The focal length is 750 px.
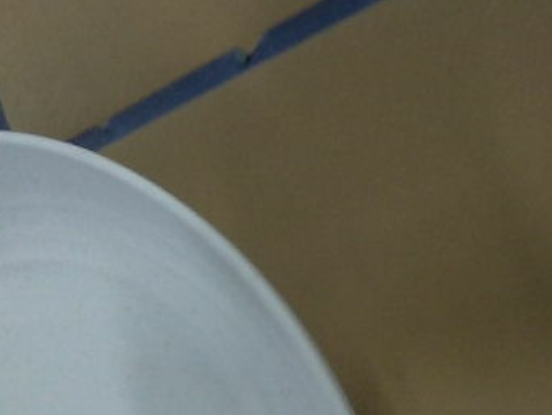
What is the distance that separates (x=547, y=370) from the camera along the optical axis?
227mm

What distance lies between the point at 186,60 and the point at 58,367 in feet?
0.43

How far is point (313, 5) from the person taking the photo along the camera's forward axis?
263mm

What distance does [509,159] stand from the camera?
231 millimetres

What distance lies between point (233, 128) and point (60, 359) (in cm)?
10.9

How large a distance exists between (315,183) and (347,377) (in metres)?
0.07

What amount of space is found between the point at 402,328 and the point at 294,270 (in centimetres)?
4.4

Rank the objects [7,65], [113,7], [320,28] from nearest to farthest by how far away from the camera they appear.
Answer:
1. [320,28]
2. [113,7]
3. [7,65]

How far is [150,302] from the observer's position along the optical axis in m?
0.22

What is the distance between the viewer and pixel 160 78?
11.65 inches

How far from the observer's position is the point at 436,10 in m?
0.24

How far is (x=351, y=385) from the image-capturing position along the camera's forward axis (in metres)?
0.26

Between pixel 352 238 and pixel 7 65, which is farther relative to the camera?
pixel 7 65

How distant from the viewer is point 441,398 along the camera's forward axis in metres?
0.24

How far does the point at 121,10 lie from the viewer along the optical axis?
30.4cm

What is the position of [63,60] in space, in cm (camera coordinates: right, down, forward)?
(-8.6, -6.0, 32.1)

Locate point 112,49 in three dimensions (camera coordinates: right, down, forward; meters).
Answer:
(-0.064, -0.062, 0.308)

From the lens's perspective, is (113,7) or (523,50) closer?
(523,50)

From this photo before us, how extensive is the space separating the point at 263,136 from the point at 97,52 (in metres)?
0.08

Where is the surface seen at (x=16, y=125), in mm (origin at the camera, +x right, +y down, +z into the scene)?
(-110, -35, 335)

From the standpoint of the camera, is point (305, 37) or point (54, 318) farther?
point (305, 37)

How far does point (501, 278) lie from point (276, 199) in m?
0.09

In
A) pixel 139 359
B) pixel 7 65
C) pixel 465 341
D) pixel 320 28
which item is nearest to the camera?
pixel 139 359
